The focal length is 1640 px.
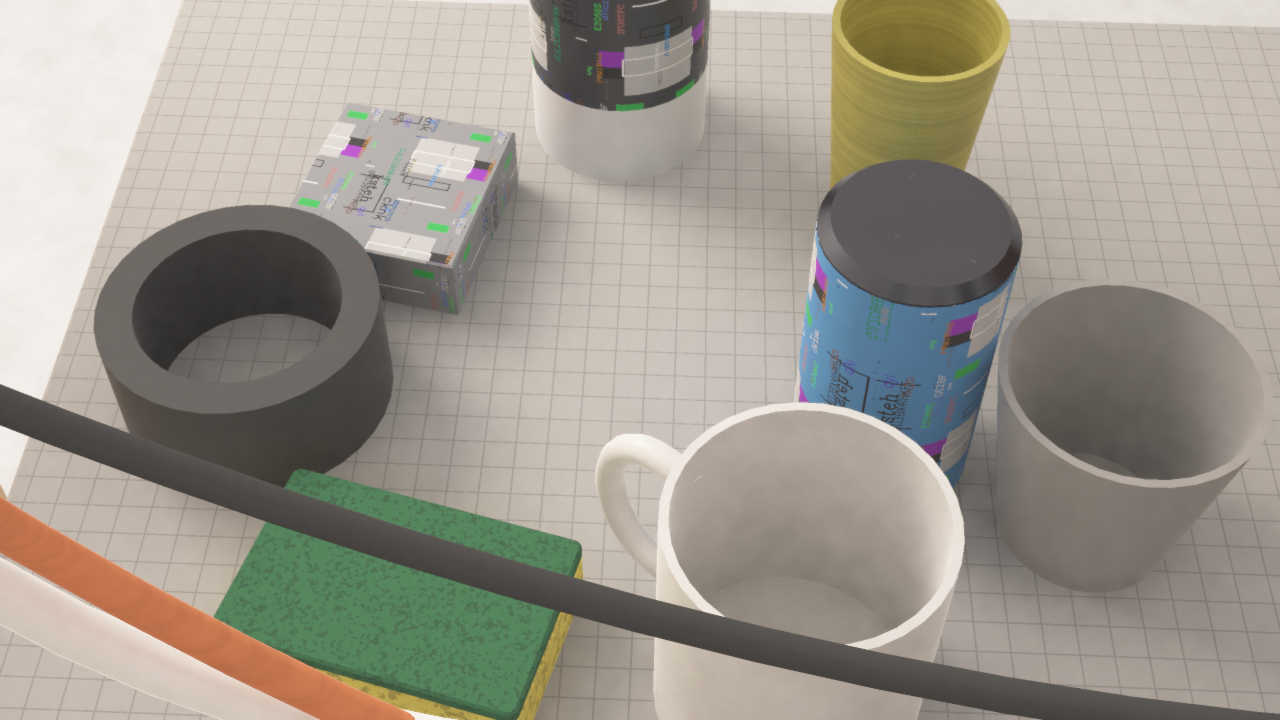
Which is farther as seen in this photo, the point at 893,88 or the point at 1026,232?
the point at 1026,232

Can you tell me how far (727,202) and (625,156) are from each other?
4.8cm

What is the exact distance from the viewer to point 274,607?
538 mm

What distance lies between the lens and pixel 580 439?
621 mm

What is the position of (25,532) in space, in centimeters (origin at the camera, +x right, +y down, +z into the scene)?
(-9.7, 2.7, 26.0)

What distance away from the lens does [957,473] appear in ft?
1.955

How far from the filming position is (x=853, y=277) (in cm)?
51.3

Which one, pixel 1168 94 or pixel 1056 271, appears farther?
pixel 1168 94

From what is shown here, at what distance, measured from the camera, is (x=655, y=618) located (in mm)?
246

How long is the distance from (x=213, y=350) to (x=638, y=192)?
19.1cm

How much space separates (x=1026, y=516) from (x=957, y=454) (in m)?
0.035

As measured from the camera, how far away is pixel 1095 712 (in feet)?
0.801

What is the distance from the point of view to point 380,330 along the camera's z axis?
1.987 ft

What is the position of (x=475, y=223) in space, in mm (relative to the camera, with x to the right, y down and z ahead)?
(-66, -55, 658)

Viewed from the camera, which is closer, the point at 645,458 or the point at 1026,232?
the point at 645,458

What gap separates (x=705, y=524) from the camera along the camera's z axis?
533mm

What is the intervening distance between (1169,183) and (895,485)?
0.277 meters
